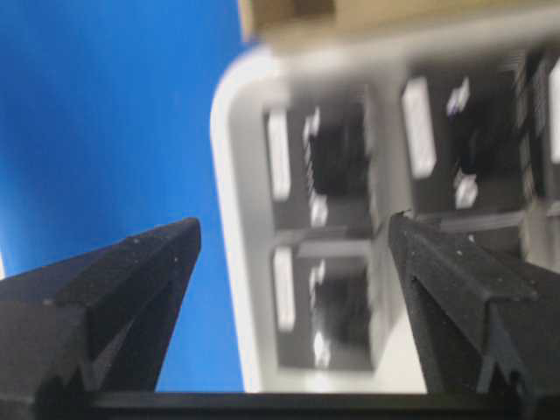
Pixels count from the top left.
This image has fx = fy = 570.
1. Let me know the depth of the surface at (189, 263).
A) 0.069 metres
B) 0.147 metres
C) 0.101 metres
B
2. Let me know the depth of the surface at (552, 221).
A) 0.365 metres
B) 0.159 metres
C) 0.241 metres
C
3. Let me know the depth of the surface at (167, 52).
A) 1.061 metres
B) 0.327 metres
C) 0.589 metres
B
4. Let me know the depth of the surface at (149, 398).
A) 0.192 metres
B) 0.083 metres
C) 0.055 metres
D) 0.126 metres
B
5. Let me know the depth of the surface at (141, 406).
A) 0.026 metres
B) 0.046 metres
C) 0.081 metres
C
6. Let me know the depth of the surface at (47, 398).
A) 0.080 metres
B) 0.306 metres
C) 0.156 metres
A
